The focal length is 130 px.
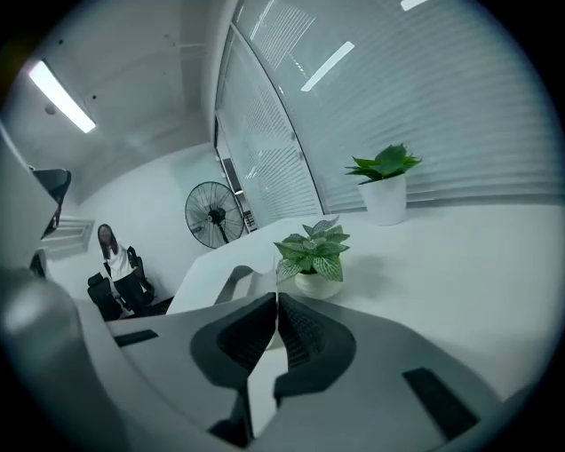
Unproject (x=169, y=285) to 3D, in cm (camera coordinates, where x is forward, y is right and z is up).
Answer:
(189.1, -205.3, -109.0)

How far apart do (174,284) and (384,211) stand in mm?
2966

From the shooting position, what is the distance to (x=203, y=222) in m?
1.551

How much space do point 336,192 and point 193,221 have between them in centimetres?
166.2

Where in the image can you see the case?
(235,283)

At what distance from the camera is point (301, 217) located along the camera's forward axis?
70.3cm

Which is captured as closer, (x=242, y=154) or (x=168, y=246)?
(x=242, y=154)

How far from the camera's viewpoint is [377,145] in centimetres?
28.1

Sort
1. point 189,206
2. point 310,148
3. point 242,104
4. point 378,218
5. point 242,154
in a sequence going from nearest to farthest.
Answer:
point 378,218 → point 310,148 → point 242,104 → point 242,154 → point 189,206

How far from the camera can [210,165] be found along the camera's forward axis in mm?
2068

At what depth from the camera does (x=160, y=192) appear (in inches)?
70.25

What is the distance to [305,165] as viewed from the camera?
540mm

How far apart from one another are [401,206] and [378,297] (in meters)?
0.196

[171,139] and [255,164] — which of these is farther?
[171,139]

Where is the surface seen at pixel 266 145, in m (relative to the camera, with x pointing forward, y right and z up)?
(0.731, -0.093, 0.486)

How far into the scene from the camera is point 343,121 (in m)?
0.325

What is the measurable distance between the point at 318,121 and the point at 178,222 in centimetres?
248.9

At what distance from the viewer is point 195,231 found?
1.517m
